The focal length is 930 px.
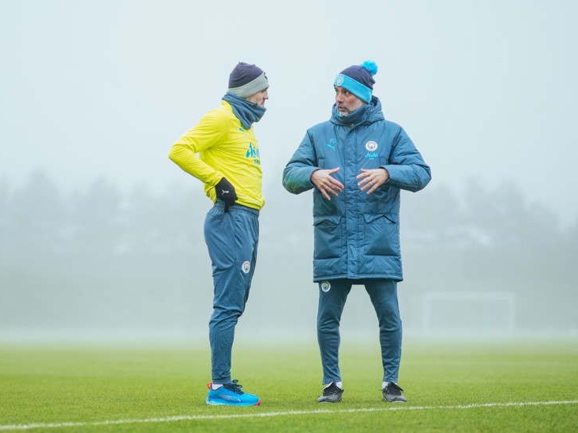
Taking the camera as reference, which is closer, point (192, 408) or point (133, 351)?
point (192, 408)

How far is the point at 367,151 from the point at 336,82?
0.46m

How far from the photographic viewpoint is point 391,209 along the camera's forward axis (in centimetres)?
553

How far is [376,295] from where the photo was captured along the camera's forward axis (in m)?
5.47

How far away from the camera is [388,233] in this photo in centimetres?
544

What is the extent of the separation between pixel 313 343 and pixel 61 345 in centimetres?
728

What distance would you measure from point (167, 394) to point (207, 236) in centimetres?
136

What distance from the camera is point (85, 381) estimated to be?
7990mm

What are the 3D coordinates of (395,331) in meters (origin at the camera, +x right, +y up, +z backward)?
(0.63, -0.68, -5.48)

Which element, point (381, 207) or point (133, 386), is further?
point (133, 386)

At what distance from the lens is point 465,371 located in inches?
398

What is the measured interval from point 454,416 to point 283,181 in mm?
2049

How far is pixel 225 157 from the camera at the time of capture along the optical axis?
17.9ft

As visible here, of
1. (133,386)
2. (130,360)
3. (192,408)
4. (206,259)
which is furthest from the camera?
(206,259)

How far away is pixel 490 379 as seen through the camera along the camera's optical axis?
8.23 m

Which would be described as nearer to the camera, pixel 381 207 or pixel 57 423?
pixel 57 423

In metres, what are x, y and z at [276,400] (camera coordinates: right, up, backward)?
(-0.08, -1.13, -5.71)

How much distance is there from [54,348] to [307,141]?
1628 cm

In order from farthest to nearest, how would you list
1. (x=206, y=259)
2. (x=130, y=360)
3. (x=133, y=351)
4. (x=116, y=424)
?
(x=206, y=259)
(x=133, y=351)
(x=130, y=360)
(x=116, y=424)

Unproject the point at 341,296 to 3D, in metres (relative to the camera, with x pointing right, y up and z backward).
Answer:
(0.31, -0.48, -5.56)

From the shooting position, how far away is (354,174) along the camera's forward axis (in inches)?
218

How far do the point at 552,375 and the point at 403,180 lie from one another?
14.0ft

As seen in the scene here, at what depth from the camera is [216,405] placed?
17.0 feet
